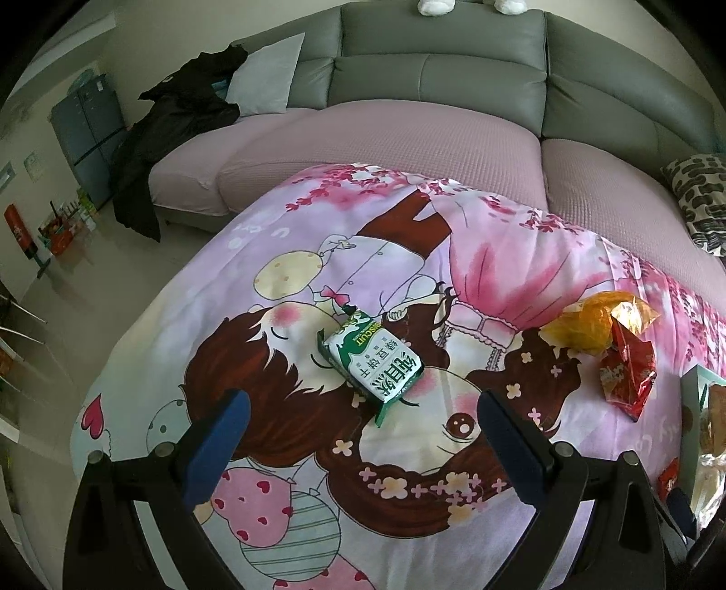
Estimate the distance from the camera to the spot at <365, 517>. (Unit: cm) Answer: 13.9
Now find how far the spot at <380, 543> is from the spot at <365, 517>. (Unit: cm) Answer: 2.1
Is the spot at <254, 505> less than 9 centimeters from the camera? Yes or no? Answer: No
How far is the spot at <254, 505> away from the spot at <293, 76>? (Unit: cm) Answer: 126.8
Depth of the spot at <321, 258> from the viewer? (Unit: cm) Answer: 25.9
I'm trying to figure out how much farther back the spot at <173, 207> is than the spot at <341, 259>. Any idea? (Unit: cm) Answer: 56.4
